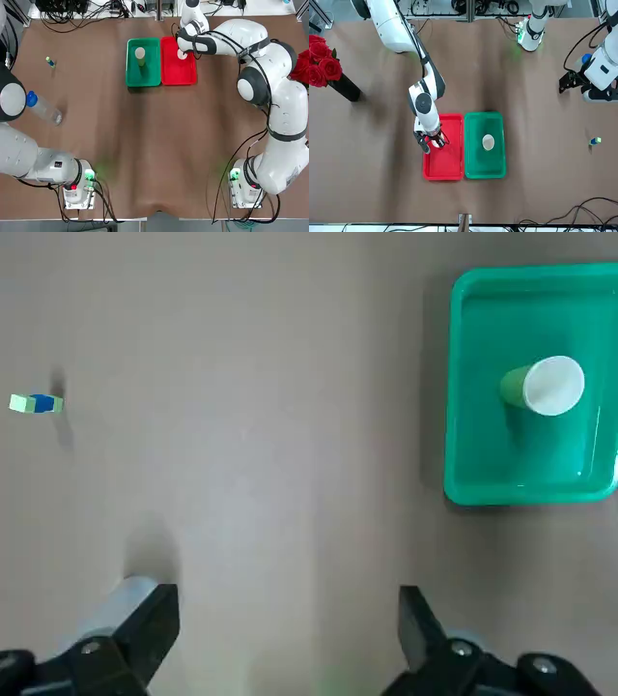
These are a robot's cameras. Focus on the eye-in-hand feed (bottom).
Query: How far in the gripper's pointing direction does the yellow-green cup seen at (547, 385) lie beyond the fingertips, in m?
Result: Around 0.313 metres to go.
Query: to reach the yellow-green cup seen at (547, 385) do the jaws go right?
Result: yes
